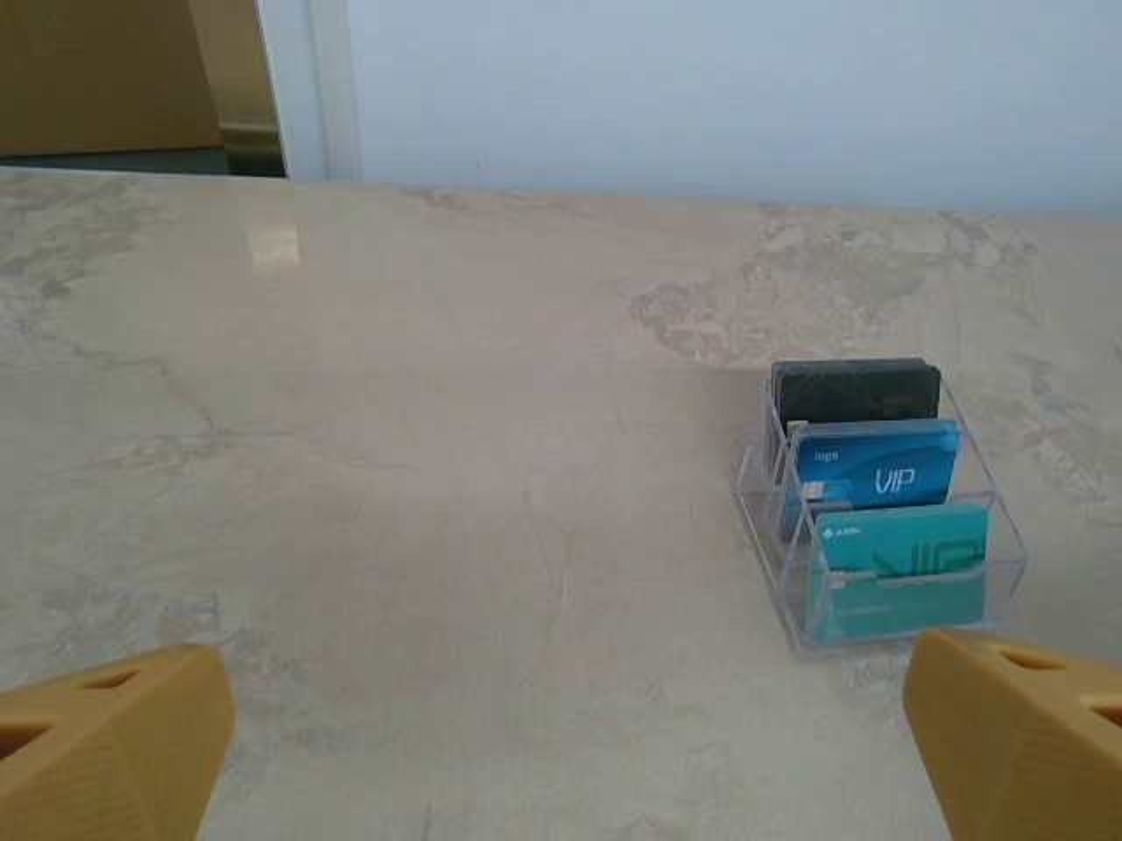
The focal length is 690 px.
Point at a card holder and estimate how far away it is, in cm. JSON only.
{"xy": [831, 605], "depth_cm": 30.1}
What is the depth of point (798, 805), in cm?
27.0
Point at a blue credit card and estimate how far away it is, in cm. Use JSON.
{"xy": [886, 463], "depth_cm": 32.4}
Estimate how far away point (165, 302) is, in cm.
41.8
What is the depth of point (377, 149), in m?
0.584
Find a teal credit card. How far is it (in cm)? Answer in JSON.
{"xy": [898, 544], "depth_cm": 31.0}
